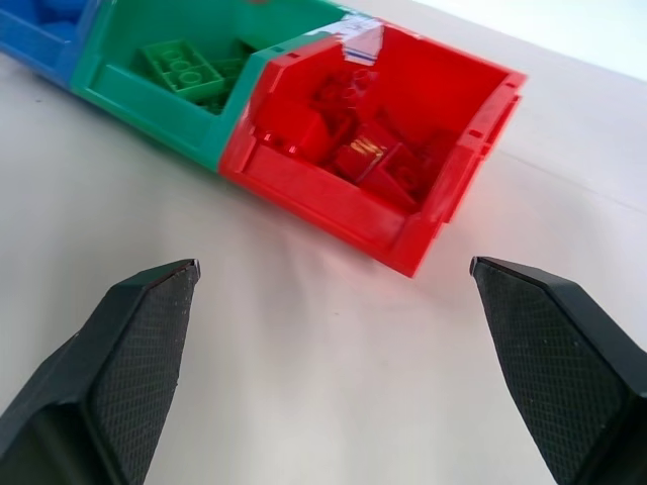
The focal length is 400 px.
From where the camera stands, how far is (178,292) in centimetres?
8.7

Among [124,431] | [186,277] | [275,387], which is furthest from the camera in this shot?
[275,387]

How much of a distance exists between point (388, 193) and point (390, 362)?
0.082 m

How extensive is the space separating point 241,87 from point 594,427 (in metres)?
0.208

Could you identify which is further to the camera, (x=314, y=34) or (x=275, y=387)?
(x=314, y=34)

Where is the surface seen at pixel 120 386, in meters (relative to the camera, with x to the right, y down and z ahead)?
(-0.030, 0.022, 0.061)

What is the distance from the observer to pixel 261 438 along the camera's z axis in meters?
0.145

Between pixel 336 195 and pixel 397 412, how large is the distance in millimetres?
105

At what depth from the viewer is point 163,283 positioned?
0.258 feet

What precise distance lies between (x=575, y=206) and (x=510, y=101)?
0.361ft

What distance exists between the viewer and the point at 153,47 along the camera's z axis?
26.4 centimetres

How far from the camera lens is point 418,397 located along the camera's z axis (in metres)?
0.162

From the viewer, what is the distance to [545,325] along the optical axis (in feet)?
0.236

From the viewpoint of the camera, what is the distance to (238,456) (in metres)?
0.138

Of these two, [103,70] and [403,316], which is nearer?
[403,316]

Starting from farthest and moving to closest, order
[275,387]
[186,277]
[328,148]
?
[328,148] → [275,387] → [186,277]

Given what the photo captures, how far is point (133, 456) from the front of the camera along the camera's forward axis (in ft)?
0.214

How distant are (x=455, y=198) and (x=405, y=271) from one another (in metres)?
0.040

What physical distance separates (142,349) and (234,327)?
0.111 meters

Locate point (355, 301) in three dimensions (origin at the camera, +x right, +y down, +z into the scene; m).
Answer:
(0.018, 0.030, 0.196)

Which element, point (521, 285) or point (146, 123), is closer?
point (521, 285)

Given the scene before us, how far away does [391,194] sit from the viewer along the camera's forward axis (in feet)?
0.662

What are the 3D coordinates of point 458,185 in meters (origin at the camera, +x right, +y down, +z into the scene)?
(0.062, -0.024, 0.177)
